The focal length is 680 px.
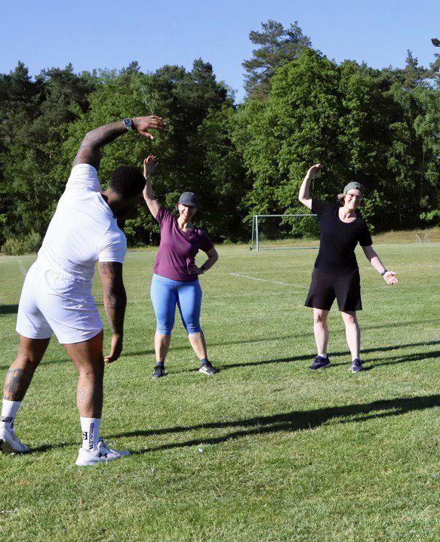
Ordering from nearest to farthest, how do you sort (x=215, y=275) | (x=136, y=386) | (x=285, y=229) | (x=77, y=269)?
(x=77, y=269), (x=136, y=386), (x=215, y=275), (x=285, y=229)

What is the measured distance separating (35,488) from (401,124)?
61.6m

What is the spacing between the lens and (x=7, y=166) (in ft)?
214

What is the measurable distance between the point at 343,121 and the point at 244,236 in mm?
13542

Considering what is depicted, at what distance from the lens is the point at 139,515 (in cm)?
369

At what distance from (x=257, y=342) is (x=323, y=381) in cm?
264

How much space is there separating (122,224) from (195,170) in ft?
31.0

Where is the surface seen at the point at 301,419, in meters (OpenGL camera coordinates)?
(0.68, -1.24, -5.69)

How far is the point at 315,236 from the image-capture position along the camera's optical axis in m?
46.1

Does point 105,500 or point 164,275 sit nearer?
point 105,500

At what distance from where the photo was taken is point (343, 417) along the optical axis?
18.7ft

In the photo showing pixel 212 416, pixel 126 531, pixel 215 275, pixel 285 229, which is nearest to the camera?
pixel 126 531

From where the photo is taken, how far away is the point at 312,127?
56.9 m

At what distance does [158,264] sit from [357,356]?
2.45 meters

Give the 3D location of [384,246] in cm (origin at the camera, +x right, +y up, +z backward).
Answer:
(1091, 163, -4522)

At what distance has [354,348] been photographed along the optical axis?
7.65m

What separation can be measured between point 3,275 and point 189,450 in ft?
77.7

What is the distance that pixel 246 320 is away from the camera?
12.1 metres

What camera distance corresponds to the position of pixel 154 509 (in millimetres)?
3784

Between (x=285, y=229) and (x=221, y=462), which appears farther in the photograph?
(x=285, y=229)

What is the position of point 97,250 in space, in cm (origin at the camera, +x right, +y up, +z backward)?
(-75, 12, -418)

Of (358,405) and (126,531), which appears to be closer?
(126,531)

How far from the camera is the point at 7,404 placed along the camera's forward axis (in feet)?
15.8
